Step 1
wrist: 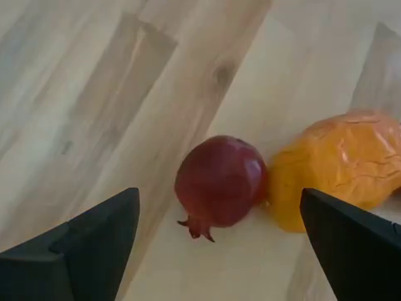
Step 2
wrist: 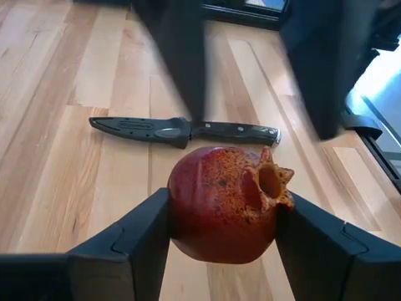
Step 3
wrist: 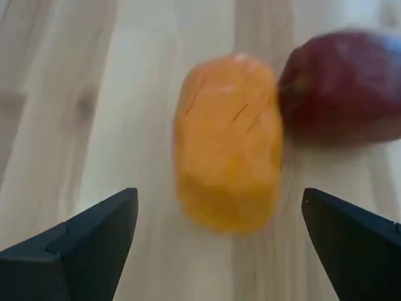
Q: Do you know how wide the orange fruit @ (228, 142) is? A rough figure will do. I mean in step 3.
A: around 5 cm
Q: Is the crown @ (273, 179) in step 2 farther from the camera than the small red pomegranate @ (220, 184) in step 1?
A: no
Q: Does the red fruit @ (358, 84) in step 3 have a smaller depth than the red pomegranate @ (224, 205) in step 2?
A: no
